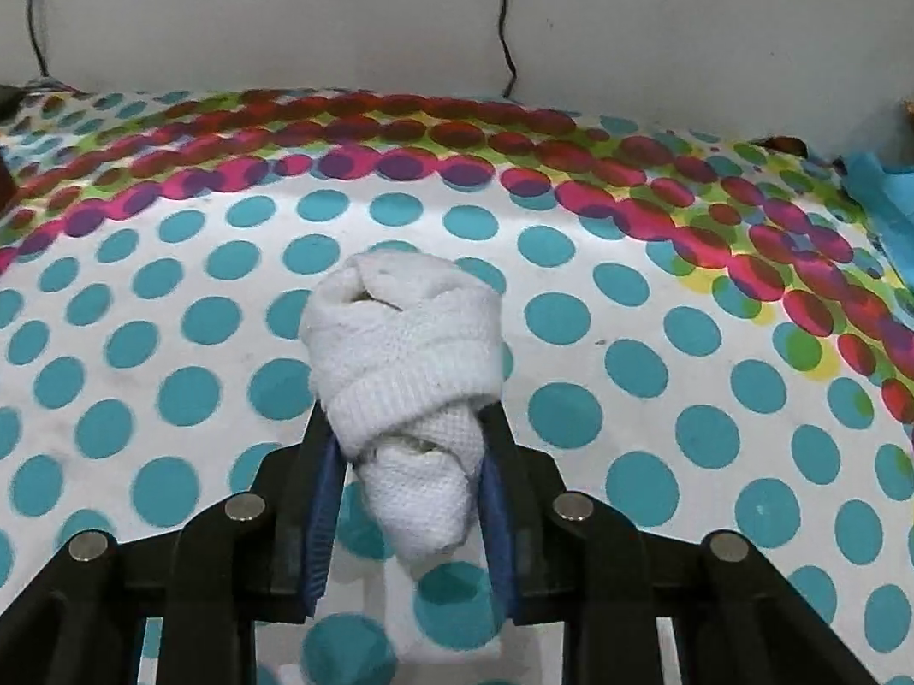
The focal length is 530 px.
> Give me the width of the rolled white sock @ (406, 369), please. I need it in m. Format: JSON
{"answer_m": 0.034}
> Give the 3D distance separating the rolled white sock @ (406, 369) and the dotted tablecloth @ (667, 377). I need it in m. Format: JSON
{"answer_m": 0.114}
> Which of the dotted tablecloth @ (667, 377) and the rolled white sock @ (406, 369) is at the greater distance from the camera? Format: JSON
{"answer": "dotted tablecloth"}
